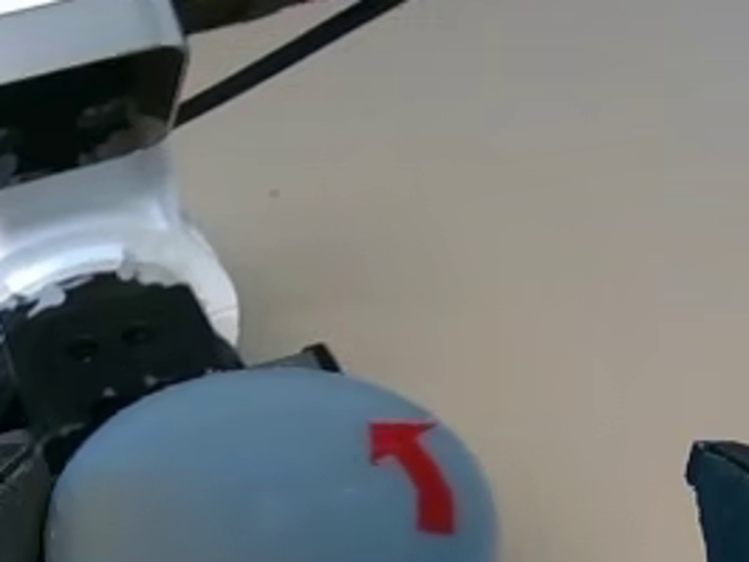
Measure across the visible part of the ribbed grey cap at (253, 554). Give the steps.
Real span ≈ 5.0 cm
Endpoints: (49, 554), (496, 554)
Apparent span = 496 − 49 = 447 px
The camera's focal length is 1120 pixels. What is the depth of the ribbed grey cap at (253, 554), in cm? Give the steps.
Depth = focal length × real span ÷ apparent span = 1120 × 5.0 ÷ 447 = 12.5 cm
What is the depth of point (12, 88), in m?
0.17
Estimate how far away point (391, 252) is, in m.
0.49
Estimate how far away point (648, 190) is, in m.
0.52
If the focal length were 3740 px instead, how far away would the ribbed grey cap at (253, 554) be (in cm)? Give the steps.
Depth = focal length × real span ÷ apparent span = 3740 × 5.0 ÷ 447 = 41.8 cm
